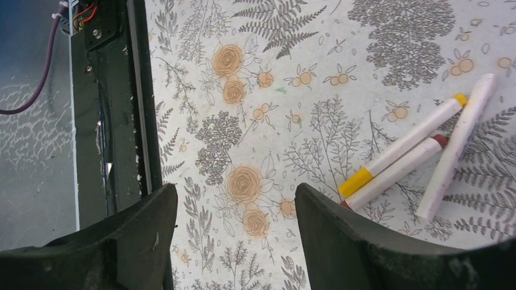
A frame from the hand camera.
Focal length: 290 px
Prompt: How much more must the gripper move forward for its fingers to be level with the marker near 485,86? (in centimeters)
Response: 10.0 cm

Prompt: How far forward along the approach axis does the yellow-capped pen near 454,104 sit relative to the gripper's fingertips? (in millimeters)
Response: 93 mm

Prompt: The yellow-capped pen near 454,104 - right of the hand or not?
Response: yes

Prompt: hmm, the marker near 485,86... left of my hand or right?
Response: right

